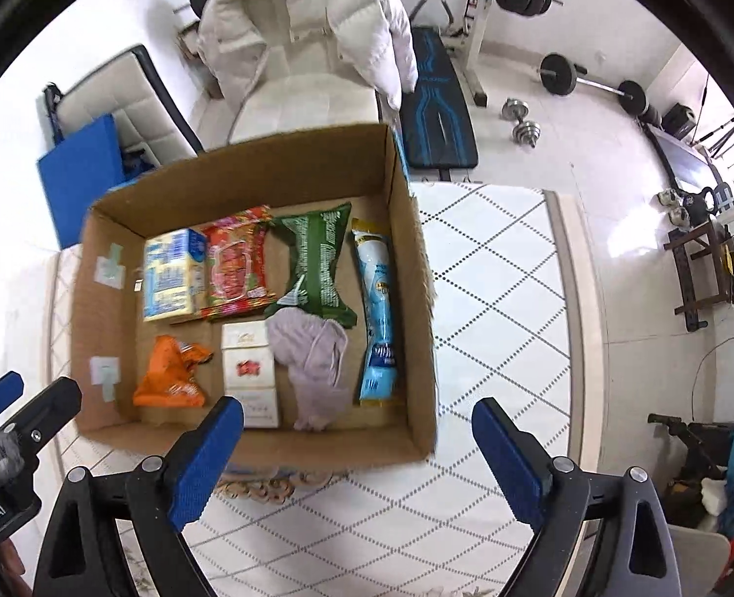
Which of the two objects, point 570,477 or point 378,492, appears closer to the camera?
point 570,477

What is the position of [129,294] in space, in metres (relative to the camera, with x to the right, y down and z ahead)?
(-0.291, -0.009, 0.289)

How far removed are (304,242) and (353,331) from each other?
9.5 centimetres

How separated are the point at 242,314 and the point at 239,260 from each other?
0.186ft

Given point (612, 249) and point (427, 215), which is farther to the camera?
point (612, 249)

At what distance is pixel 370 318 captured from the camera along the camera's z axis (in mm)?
268

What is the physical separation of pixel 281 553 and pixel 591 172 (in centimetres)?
180.9

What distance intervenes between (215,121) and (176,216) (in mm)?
1426

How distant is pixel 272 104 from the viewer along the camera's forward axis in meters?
0.73

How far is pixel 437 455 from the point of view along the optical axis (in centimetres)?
26.9

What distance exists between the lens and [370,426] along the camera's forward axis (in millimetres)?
266

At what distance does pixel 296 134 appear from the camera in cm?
21.7

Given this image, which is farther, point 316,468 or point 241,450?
point 241,450

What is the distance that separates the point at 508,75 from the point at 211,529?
2.17 metres

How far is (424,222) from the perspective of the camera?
317 millimetres

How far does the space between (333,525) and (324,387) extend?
0.17 metres

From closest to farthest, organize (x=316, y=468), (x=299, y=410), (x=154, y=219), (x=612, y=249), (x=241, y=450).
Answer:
(x=316, y=468)
(x=241, y=450)
(x=299, y=410)
(x=154, y=219)
(x=612, y=249)

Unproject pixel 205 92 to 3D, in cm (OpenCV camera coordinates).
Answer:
(-90.2, -120.3, 125.5)

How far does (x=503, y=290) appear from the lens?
0.986 feet

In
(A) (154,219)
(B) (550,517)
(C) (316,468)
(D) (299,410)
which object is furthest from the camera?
(A) (154,219)

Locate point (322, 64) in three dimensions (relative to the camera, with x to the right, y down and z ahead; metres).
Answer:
(-0.126, -0.720, 0.716)

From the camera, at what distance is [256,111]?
0.73 m

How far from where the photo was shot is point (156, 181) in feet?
0.74
